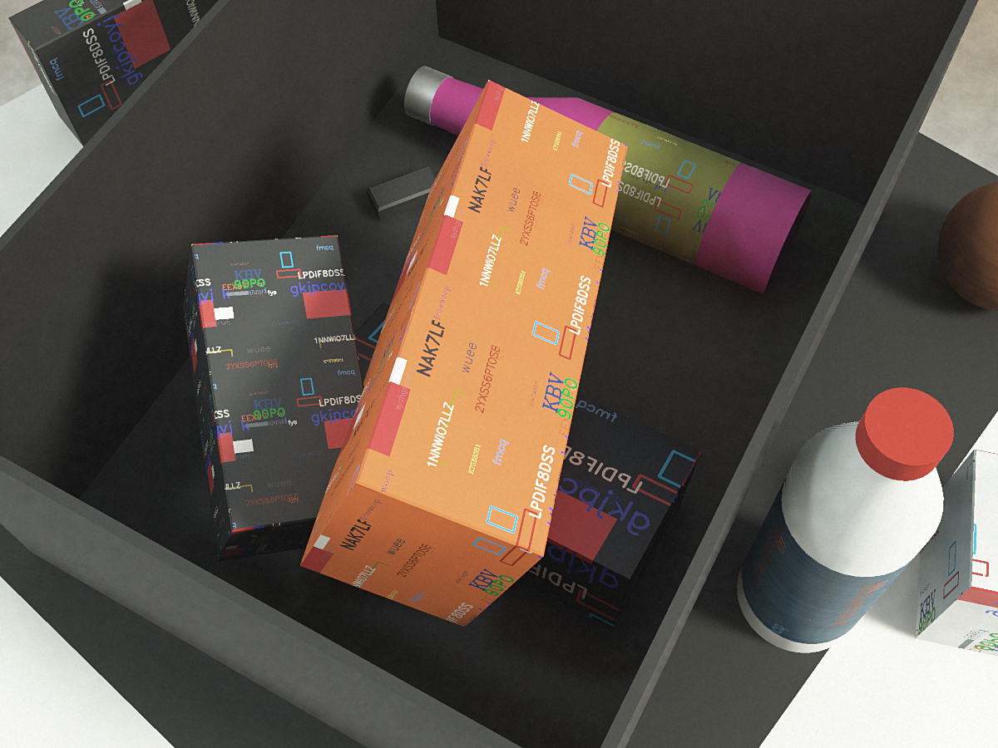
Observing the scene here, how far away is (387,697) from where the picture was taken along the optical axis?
1.246ft

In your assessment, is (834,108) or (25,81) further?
(25,81)

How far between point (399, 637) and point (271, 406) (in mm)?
148

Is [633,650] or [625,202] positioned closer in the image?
[633,650]

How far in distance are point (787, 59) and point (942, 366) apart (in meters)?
0.183

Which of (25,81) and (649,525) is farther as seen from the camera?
(25,81)

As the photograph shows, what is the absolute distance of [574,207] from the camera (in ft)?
1.554

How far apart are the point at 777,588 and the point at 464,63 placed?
1.288ft

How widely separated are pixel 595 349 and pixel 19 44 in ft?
5.347

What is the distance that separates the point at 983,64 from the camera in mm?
1848

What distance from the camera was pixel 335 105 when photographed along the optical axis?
2.124 ft

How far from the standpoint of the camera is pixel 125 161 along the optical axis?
498mm

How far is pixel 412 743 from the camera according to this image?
436 mm

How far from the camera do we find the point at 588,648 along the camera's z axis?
53.9 cm

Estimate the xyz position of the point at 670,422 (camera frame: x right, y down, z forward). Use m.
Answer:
(0.089, 0.025, 0.596)

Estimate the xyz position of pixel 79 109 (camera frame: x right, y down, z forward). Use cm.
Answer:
(-24.6, -15.6, 67.3)

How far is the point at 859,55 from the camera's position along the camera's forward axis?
0.579m
